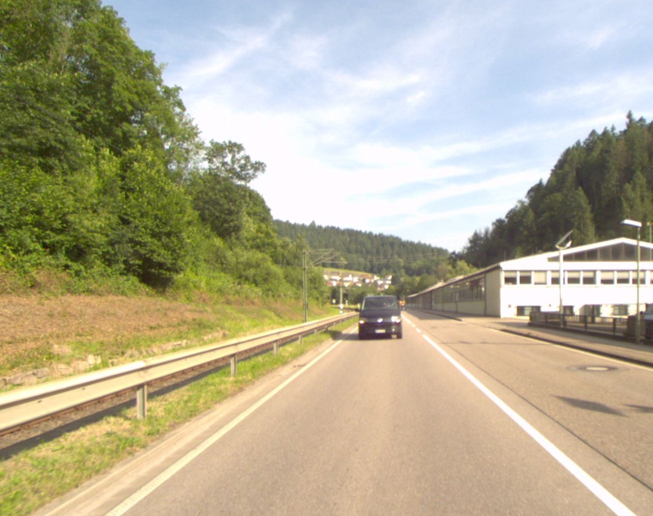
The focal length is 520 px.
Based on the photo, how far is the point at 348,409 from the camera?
818 cm

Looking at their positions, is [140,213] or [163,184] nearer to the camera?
[140,213]

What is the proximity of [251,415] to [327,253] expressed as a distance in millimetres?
48424

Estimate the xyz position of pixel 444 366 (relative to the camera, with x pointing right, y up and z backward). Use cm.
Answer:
(303, -273, -1253)

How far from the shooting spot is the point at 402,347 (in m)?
18.9

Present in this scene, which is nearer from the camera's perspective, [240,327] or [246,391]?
[246,391]

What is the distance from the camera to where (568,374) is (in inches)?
415

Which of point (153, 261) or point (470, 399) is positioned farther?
point (153, 261)

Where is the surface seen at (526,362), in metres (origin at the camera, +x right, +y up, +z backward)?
(5.29, -2.73, -12.84)

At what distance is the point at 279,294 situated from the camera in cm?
6927

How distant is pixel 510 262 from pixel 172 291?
25503 mm

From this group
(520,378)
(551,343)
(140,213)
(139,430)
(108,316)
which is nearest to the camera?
(139,430)

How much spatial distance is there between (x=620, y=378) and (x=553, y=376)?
1.30 m

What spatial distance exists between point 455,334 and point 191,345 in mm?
12748

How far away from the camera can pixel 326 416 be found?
305 inches

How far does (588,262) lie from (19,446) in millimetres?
42564

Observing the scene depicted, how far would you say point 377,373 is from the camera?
476 inches

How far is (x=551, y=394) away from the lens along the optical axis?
833 cm

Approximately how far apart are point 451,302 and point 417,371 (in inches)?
2579

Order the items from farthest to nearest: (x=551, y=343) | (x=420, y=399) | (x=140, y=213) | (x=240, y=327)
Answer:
1. (x=240, y=327)
2. (x=140, y=213)
3. (x=551, y=343)
4. (x=420, y=399)

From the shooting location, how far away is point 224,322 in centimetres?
3587

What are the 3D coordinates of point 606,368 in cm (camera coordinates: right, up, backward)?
(648, -254, -1105)

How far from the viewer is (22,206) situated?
22.6 metres
